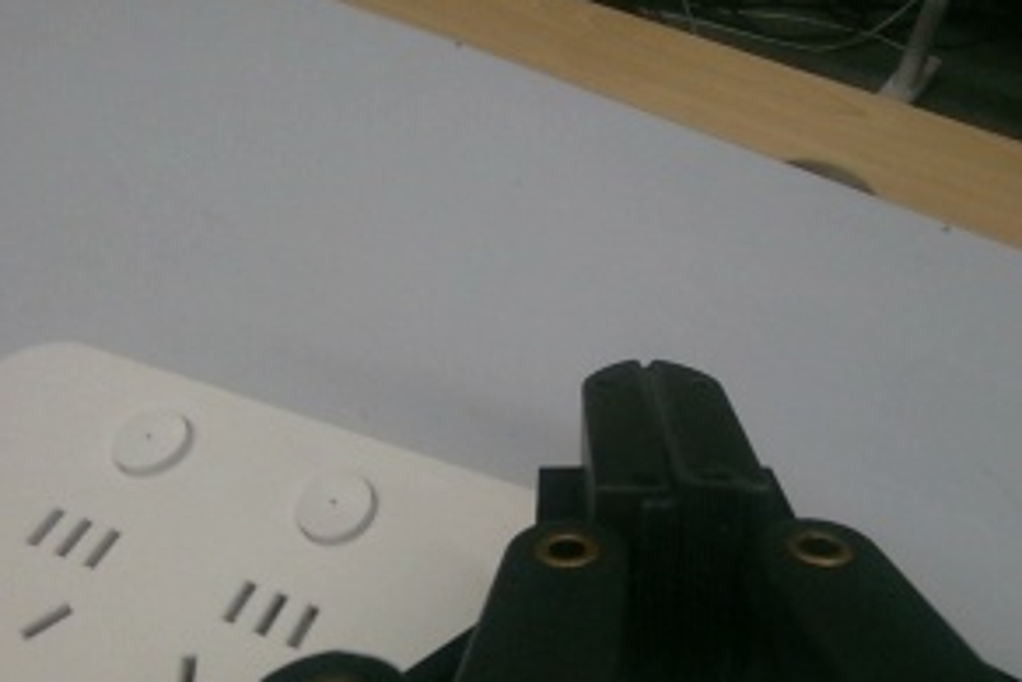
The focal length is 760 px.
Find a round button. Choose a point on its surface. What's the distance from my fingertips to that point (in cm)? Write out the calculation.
Where the fingertips would meet: pixel (622, 421), depth ~ 11.2 cm
Round button: pixel (152, 438), depth ~ 15.0 cm
Ahead = object depth - fingertip depth = 15.0 - 11.2 = 3.8 cm
Right of the fingertips ~ -9.0 cm
Down from the fingertips ~ 0.6 cm
Distance = sqrt(ahead**2 + right**2 + down**2) = sqrt(3.8**2 + (-9.0)**2 + 0.6**2) = 9.8 cm
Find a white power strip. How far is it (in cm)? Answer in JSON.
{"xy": [124, 536], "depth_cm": 13.8}
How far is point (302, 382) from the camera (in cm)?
20.1
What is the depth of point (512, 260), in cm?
23.2
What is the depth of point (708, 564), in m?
0.075
